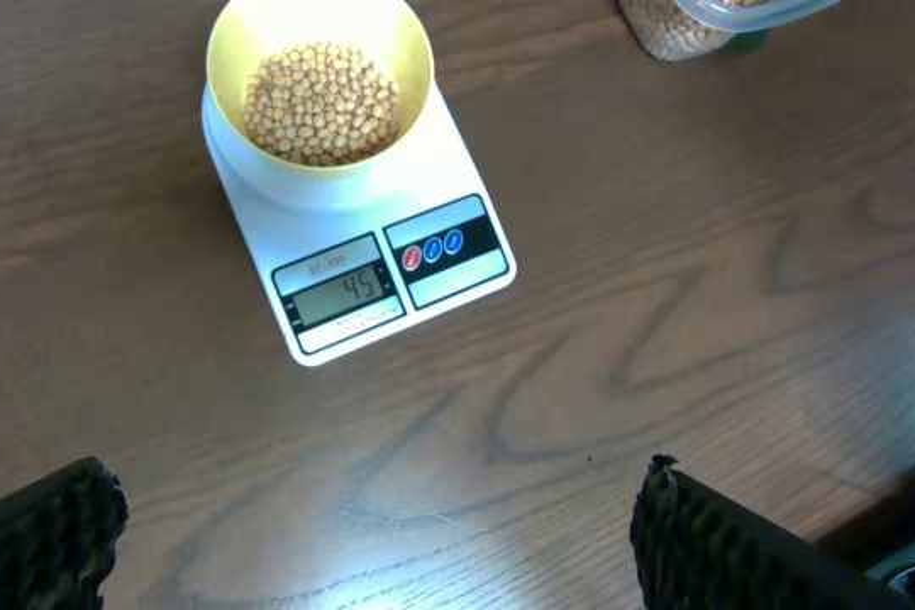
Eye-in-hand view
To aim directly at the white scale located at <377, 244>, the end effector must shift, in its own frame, down.
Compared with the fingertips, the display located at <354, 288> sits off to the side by 1.7 centimeters to the left.
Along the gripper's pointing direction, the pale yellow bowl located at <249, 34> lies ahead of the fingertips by 27.1 centimeters.
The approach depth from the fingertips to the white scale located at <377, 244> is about 24.7 centimeters.
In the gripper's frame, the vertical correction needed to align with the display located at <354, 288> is 6.5 centimeters down.
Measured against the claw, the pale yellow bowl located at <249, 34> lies left.
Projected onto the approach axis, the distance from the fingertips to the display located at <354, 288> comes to 23.2 centimeters.
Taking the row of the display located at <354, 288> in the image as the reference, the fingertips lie below it.
